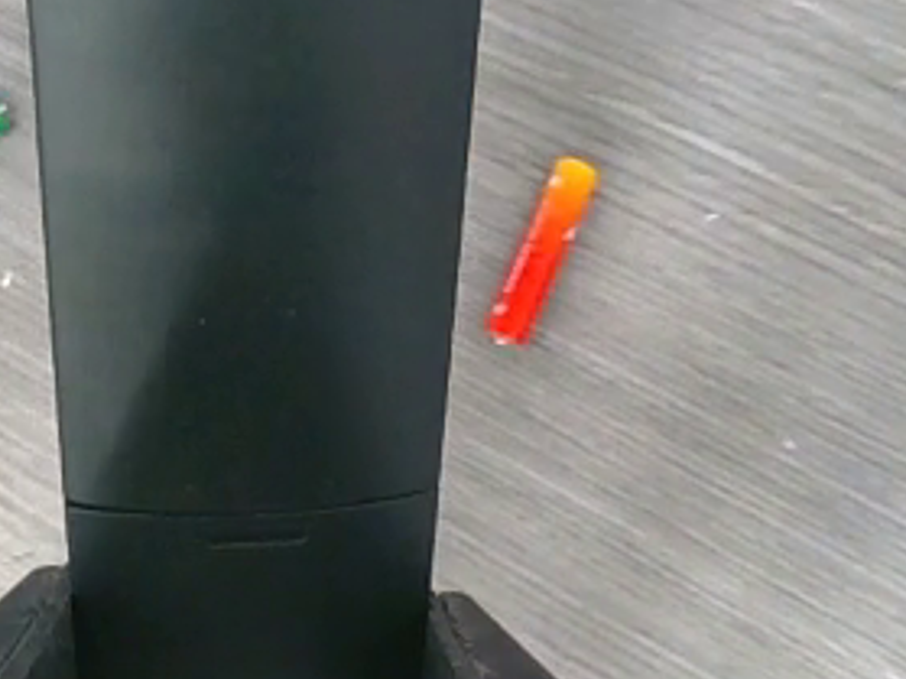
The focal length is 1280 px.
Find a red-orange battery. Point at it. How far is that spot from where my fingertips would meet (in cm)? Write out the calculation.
Where the fingertips would meet: at (250, 614), depth ≈ 14.9 cm
Red-orange battery: at (569, 186), depth ≈ 28.1 cm
Forward = object depth - fingertip depth = 28.1 - 14.9 = 13.2 cm
Right of the fingertips ≈ 6.8 cm
Down from the fingertips ≈ -7.8 cm
Straight-line distance = √(forward² + right² + down²) = √(13.2² + 6.8² + (-7.8)²) = 16.8 cm
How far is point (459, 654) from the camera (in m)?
0.119
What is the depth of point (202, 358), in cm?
11.7
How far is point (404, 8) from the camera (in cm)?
10.5
